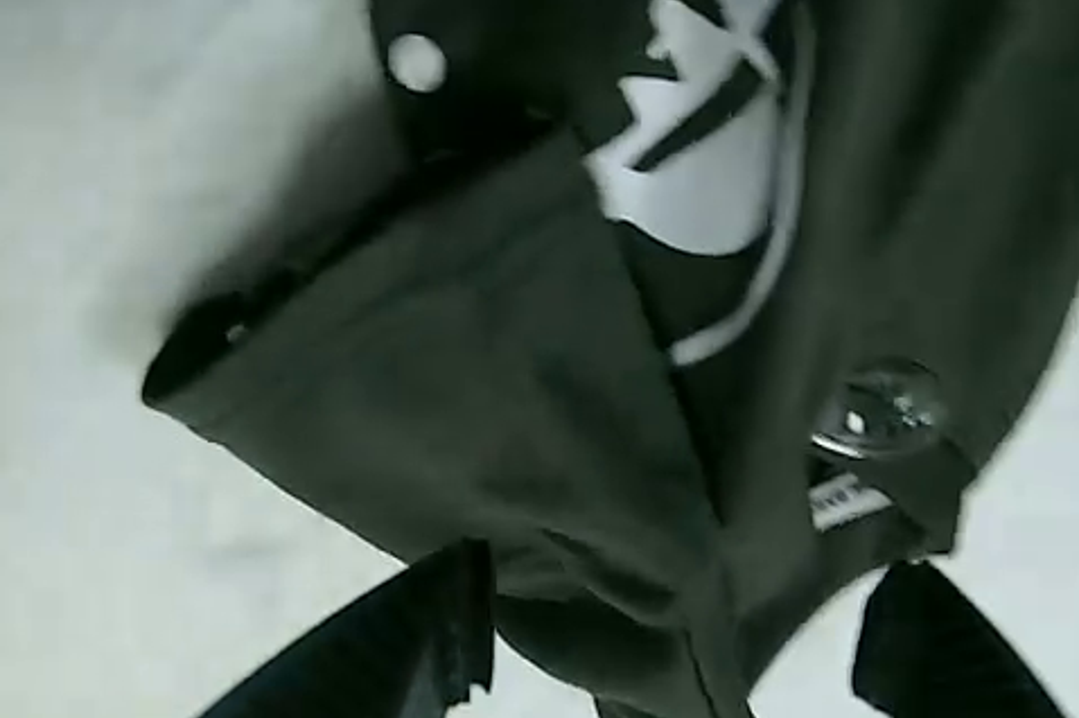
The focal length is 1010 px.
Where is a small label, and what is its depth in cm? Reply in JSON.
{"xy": [840, 500], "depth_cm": 25.4}
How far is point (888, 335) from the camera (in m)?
0.23
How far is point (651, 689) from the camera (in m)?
0.25
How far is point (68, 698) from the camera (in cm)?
25.3
